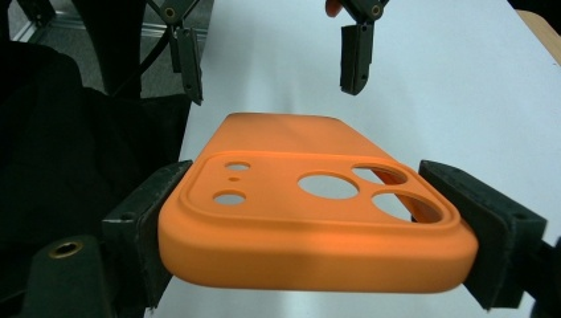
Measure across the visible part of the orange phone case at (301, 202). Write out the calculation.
Physical size ~ 6.8 cm
Edge pixels: (169, 199), (453, 206)
Size in the image = sqrt((453 - 169)**2 + (206 - 199)**2) = 284 px
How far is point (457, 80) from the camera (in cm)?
36.5
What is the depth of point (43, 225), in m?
0.214
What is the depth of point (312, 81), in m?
0.324
